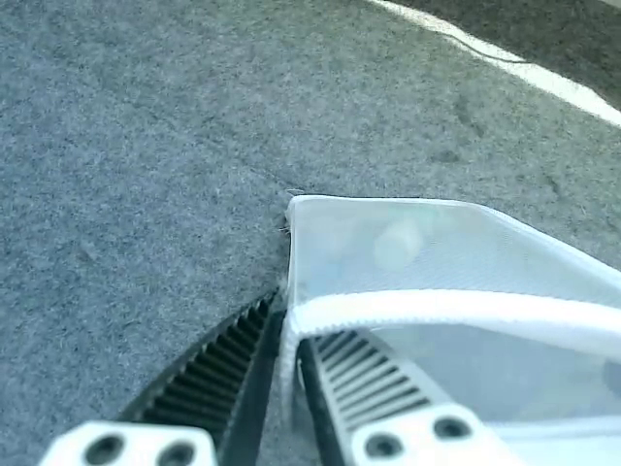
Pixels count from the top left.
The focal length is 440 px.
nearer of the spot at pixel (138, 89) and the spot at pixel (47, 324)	The spot at pixel (47, 324)
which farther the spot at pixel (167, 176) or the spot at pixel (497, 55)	The spot at pixel (497, 55)
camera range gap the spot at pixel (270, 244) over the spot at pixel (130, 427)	8.5 inches
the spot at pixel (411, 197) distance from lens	12.1 inches
